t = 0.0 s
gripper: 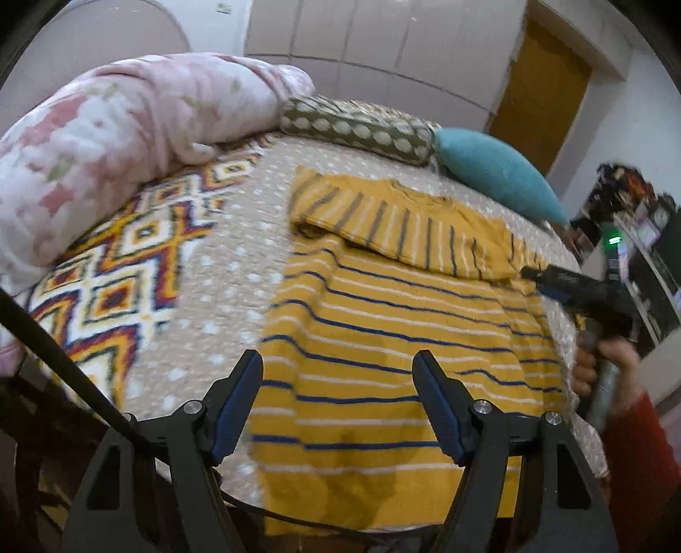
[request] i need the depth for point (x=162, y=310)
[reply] 9.1 inches.
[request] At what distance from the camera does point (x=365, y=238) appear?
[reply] 13.3 inches.
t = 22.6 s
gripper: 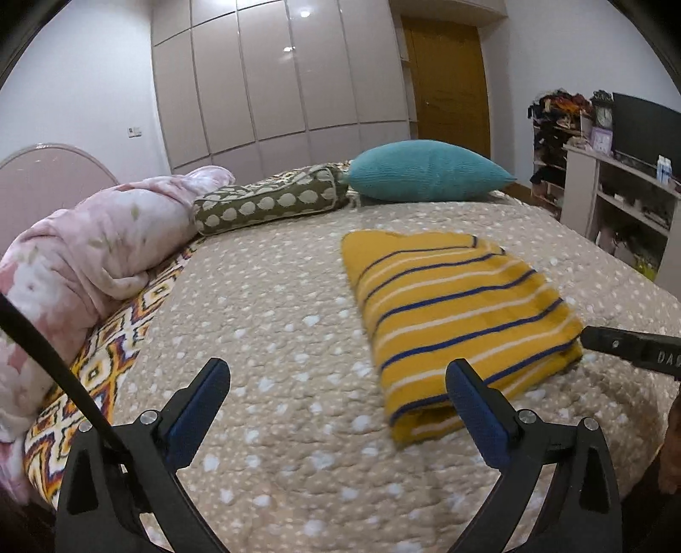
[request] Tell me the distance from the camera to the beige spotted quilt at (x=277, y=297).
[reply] 14.3 inches.
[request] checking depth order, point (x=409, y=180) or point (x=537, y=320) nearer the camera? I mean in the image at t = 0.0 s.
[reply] Point (x=537, y=320).
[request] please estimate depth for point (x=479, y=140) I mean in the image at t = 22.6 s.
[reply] 102.4 inches.
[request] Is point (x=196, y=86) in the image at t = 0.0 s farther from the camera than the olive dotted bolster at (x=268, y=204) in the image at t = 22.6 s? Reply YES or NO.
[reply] NO.
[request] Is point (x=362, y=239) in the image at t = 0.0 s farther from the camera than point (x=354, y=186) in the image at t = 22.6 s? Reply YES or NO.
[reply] NO.
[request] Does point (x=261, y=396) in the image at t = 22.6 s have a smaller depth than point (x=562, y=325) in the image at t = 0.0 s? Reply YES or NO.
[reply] YES.
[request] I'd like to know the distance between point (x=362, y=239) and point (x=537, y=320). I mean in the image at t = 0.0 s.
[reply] 11.6 inches.
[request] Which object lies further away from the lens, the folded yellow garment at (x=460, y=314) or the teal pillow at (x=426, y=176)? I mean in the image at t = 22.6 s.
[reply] The teal pillow.
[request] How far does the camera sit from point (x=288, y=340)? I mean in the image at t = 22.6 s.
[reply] 11.4 inches.
